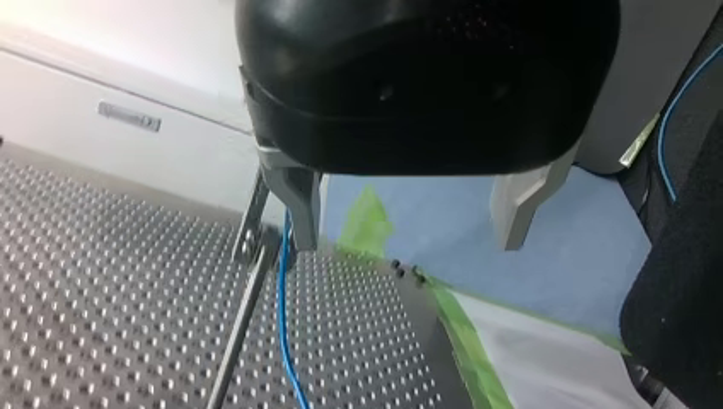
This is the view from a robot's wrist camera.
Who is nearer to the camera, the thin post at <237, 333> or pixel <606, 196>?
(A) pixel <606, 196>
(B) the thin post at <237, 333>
B
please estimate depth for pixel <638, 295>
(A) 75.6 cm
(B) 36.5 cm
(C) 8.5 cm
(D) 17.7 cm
A
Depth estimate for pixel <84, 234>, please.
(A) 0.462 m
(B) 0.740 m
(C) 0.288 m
A
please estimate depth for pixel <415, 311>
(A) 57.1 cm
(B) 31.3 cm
A
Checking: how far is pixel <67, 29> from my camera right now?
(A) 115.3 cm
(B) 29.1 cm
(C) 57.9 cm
A
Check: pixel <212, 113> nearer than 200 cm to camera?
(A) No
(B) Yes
B
